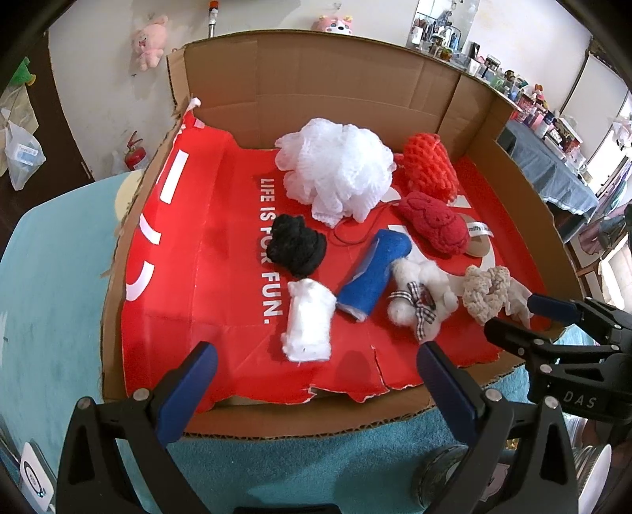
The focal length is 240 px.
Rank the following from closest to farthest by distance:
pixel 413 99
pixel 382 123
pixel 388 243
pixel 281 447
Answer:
pixel 281 447 → pixel 388 243 → pixel 413 99 → pixel 382 123

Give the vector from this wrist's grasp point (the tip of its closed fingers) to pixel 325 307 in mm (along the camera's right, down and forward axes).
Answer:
(6, -15, 14)

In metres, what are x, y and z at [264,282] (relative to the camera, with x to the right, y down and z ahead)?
(-0.037, 0.006, 0.169)

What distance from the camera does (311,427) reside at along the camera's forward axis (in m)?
0.099

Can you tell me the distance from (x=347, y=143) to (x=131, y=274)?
165 millimetres

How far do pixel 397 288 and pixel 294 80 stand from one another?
8.22 inches

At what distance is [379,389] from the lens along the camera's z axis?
0.128 m

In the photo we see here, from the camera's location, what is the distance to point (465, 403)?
6.2 centimetres

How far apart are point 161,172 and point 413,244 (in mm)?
213

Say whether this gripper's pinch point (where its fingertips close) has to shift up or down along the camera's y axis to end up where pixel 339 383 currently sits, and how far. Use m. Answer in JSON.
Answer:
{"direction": "down", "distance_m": 0.029}

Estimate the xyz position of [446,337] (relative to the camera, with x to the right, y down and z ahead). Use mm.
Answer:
(100, 48, 162)

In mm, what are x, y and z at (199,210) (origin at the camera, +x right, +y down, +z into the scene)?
(-90, -49, 166)

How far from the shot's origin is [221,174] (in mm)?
194

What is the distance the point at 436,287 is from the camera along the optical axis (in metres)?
0.163

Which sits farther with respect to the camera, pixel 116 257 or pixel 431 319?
pixel 431 319

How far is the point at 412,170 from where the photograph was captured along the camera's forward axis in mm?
222

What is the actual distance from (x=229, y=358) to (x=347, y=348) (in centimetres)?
7.6

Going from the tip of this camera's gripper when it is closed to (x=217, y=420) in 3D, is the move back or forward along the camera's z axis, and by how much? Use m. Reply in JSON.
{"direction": "back", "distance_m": 0.029}

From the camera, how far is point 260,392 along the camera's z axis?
4.86 inches

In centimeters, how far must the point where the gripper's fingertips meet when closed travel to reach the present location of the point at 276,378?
3.8

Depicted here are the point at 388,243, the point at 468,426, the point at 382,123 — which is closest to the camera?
the point at 468,426

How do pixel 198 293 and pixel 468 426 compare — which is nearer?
pixel 468 426

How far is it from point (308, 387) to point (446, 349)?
0.106 metres

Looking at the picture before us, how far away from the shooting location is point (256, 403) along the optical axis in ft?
0.423

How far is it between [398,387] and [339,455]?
0.059 m

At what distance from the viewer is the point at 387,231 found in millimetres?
181

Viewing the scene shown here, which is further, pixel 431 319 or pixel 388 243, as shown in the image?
pixel 388 243
